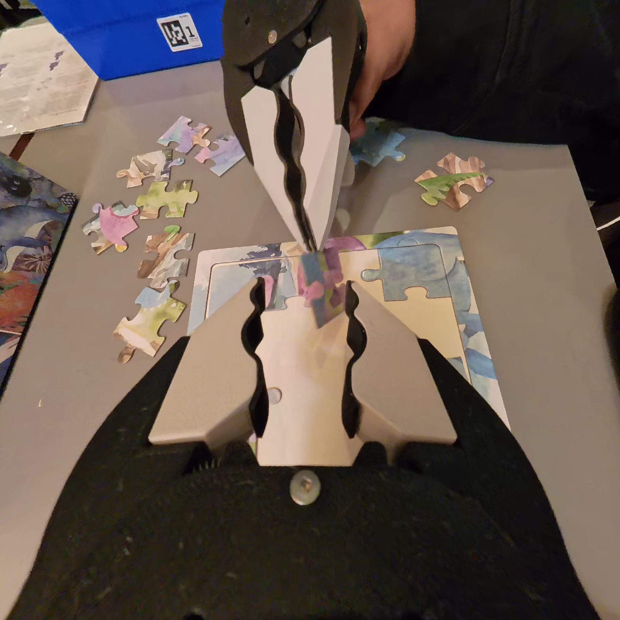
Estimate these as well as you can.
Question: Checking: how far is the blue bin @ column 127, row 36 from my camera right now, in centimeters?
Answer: 30.8

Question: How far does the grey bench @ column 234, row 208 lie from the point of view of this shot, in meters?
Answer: 0.245

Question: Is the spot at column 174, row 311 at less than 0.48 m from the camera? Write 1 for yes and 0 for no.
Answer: 1

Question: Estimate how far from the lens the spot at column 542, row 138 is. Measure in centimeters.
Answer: 22.0

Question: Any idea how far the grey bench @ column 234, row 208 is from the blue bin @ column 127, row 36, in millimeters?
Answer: 278

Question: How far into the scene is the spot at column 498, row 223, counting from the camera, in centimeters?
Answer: 20.4

